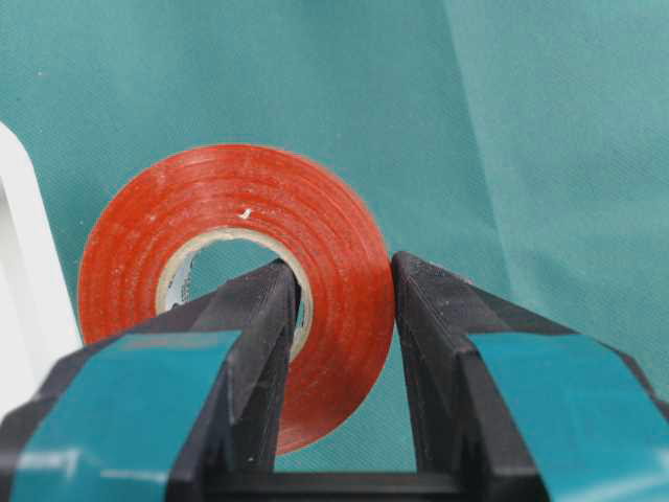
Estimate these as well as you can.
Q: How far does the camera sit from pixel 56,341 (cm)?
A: Pixel 56,341 sits about 21.8 centimetres away.
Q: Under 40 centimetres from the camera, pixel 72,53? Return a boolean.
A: true
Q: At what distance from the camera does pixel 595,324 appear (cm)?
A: Estimated at 24.4 centimetres.
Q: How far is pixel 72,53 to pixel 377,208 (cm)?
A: Roughly 13.7 centimetres.
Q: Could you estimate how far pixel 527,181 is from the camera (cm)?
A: Estimated at 24.8 centimetres.
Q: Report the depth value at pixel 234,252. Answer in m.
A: Depth: 0.257 metres.
